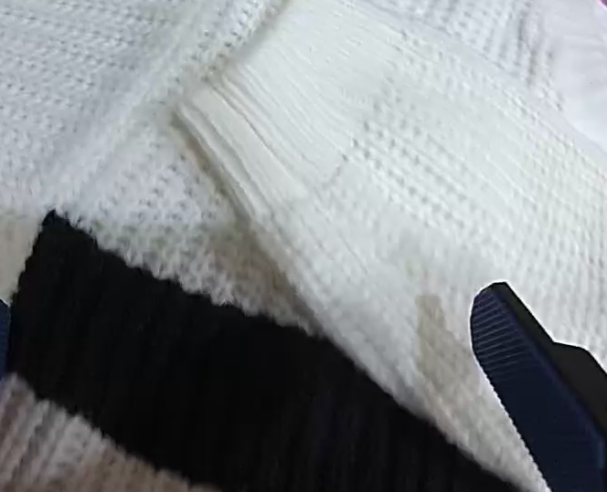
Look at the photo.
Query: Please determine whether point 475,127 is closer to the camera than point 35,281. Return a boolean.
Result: False
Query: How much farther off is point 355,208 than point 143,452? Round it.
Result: ~3 cm.
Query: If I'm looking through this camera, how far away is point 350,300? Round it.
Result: ~14 cm.
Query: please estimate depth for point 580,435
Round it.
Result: ~8 cm.
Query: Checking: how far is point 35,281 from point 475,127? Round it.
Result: ~13 cm.
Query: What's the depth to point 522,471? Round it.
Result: ~13 cm.
